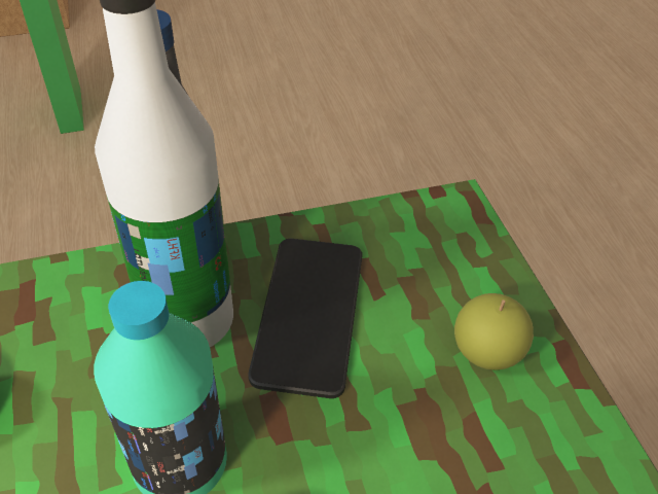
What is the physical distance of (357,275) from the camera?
2.042 ft

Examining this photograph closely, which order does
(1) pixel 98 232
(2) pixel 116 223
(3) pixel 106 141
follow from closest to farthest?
(3) pixel 106 141, (2) pixel 116 223, (1) pixel 98 232

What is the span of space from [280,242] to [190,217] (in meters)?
0.195

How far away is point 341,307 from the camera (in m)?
0.598

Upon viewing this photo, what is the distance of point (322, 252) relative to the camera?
2.097ft

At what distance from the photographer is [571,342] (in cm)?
59.1

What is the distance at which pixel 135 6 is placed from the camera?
1.236 feet

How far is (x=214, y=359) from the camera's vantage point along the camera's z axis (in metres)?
0.569

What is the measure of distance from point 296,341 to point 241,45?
86.88 inches

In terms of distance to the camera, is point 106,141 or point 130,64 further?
point 106,141

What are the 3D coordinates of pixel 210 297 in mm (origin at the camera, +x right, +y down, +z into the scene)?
(-89, 38, 537)

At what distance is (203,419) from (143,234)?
128mm

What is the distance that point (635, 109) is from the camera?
2.405m

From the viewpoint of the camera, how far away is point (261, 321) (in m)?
0.586

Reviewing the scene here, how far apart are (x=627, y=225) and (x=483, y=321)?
1663 millimetres

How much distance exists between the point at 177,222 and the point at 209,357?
0.097 metres

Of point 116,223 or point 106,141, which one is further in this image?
point 116,223

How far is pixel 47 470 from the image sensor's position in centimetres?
50.1

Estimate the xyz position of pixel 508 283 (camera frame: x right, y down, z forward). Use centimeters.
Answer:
(15.7, 3.2, 63.2)

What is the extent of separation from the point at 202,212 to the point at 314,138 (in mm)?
1810

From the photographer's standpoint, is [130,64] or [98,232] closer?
[130,64]

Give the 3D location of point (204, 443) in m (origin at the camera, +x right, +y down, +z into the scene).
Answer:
(-0.079, 0.123, 0.449)

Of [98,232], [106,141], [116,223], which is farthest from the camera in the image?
[98,232]
